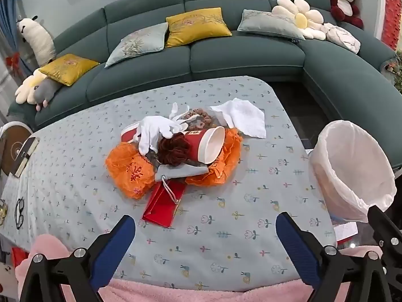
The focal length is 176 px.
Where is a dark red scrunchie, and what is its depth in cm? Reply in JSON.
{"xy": [173, 149], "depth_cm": 32.8}
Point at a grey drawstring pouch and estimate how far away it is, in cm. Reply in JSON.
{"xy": [181, 172], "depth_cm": 31.4}
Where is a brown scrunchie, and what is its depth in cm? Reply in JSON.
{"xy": [200, 118], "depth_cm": 43.8}
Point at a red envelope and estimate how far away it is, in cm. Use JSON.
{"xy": [163, 206], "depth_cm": 31.4}
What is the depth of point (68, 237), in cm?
29.1
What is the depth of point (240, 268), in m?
0.239
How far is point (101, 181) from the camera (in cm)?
37.0
